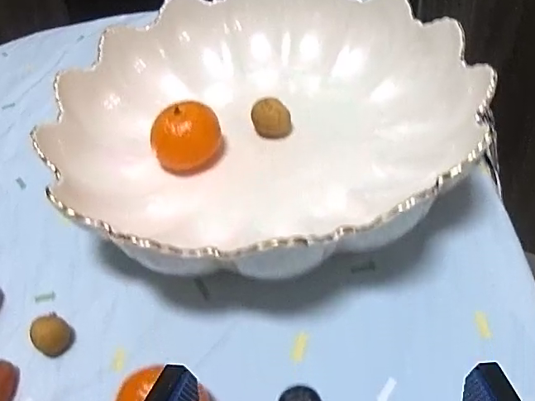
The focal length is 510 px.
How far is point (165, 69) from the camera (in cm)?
36.5
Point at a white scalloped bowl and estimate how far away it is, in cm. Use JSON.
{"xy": [379, 92], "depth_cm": 36.0}
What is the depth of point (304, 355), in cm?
25.1
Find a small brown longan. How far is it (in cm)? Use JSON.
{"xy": [269, 117], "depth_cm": 33.0}
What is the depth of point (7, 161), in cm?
34.7
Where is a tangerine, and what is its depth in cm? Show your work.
Location: (187, 132)
Endpoints: (153, 150), (218, 121)
Size in pixels = sqrt((218 - 153)^2 + (150 - 121)^2) = 71 px
True size: about 4.6 cm
Depth = focal length * true size / size in pixels = 510 * 4.6 / 71 = 33.0 cm
